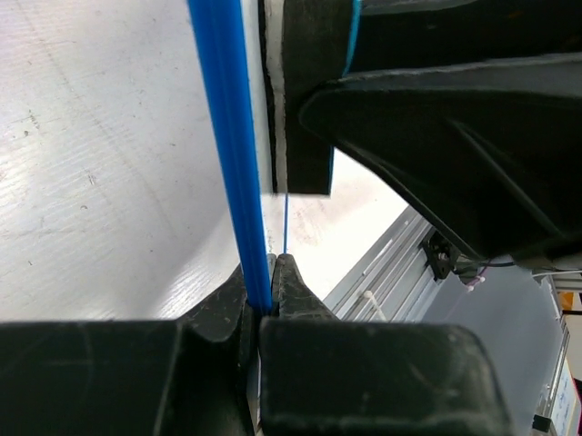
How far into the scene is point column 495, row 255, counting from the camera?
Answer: 4.1 in
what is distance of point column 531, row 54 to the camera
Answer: 3.6 in
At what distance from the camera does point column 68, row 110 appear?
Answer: 9.2 in
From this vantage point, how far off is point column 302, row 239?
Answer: 14.0 in
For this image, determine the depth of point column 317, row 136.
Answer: 3.3 in
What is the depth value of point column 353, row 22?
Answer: 2.7 in
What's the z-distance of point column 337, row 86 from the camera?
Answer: 2.9 in
